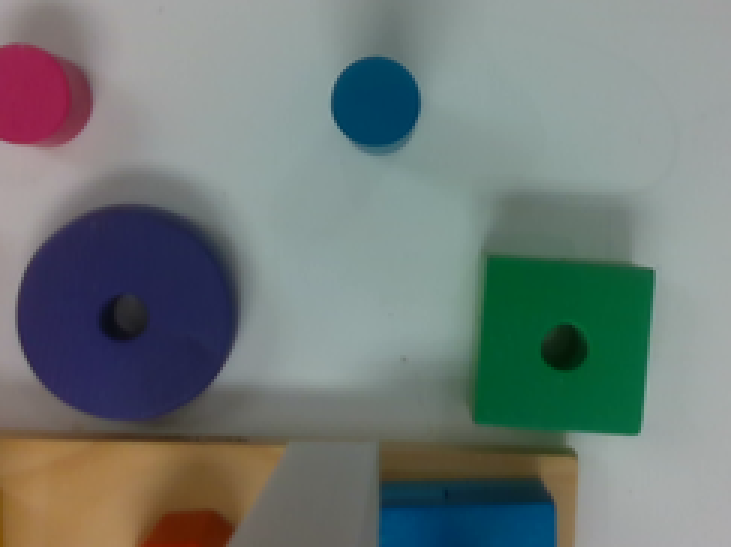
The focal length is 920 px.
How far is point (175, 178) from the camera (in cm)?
35.2
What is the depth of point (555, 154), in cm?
35.6
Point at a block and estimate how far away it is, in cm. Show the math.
Position in the image: (564, 359)
Edge pixels: (558, 427), (570, 262)
Apparent span = √((570 − 558)² + (427 − 262)²) = 165 px
Actual span ≈ 5.9 cm
Depth = focal length × actual span ÷ apparent span = 920 × 5.9 ÷ 165 = 32.9 cm
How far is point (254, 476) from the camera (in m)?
0.339
